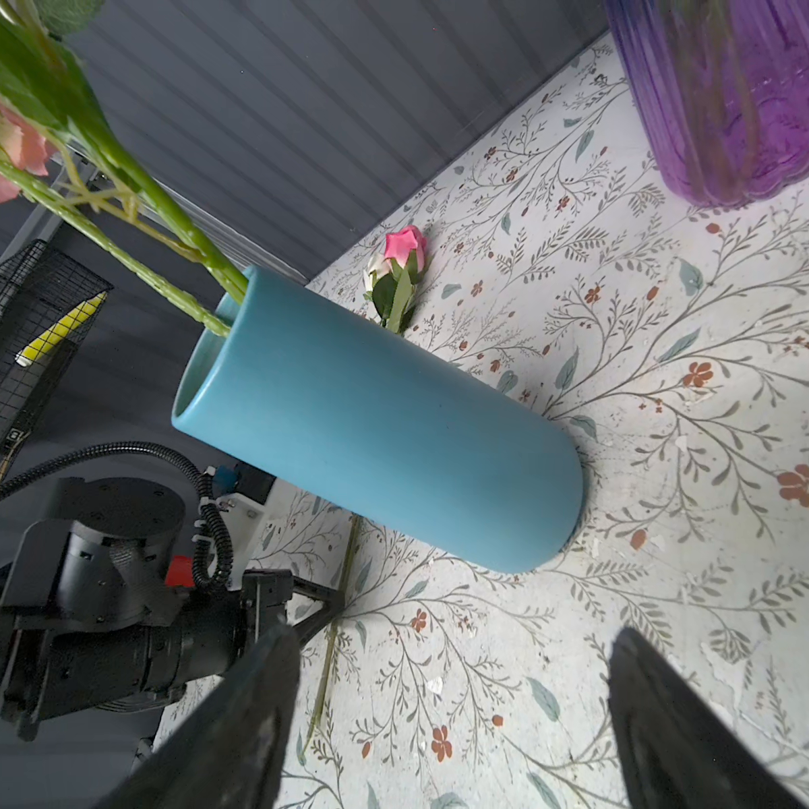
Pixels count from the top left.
With two side-by-side cameras at this spot, which would have the smaller pixel offset between views: the pink rose located at (402, 243) or the teal cylinder vase?
The pink rose
Which direction should the pink rose located at (402, 243) be pushed, away from the camera or toward the camera, so it ends up the same distance from the lens as the teal cylinder vase?
Toward the camera
